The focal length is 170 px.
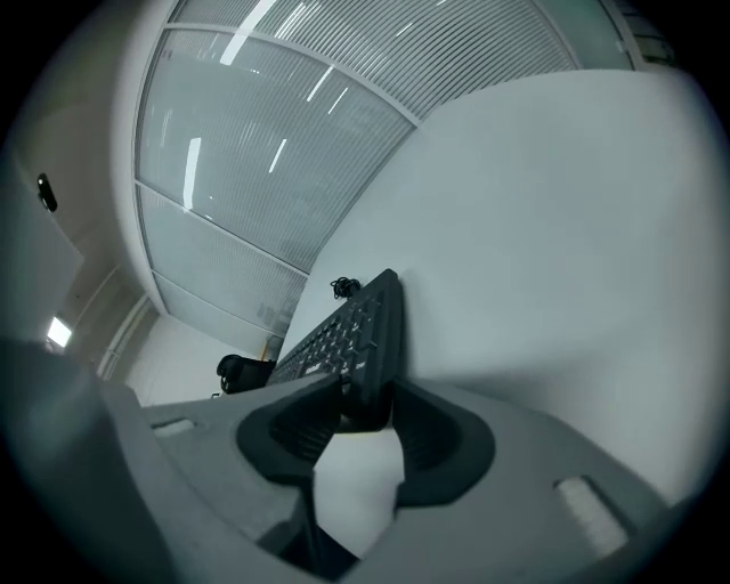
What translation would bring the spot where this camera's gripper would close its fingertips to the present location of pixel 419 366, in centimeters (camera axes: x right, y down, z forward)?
(5.0, 0.8, 2.0)

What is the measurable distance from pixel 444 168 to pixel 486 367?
0.965 ft

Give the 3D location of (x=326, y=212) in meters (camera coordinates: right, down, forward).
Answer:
(-0.214, -0.432, 0.914)

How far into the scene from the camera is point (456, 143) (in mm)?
235

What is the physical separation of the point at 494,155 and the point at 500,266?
161mm

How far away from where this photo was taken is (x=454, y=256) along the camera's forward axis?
148 mm

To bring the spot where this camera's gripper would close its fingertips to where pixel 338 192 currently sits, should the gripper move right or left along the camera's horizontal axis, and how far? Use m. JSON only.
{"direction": "left", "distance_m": 0.132}

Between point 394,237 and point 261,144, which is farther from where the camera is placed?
point 261,144

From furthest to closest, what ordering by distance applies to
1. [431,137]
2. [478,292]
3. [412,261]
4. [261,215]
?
[261,215], [431,137], [412,261], [478,292]

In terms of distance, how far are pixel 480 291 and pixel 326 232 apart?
39.49 inches

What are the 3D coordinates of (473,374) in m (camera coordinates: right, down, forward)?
(0.067, 0.052, 0.089)

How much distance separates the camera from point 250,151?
64.7 centimetres

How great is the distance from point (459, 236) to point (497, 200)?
0.168 ft

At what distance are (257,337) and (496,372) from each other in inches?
99.51

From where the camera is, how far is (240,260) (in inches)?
45.32

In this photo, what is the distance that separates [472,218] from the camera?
0.479ft

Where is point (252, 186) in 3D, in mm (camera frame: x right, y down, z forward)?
(-628, -577, 784)

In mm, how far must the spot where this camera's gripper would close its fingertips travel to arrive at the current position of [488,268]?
121

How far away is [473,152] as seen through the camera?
183mm

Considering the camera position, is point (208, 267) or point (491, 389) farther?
point (208, 267)

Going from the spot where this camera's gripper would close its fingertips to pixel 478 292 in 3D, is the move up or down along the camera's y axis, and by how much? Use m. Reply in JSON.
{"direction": "up", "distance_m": 0.051}

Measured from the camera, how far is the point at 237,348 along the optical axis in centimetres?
238.5

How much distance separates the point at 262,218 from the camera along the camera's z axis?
92.5 centimetres

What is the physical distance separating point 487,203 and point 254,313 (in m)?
2.003

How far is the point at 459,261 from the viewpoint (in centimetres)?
14.0

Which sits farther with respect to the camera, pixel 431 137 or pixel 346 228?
pixel 346 228

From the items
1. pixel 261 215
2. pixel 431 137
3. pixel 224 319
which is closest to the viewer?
pixel 431 137
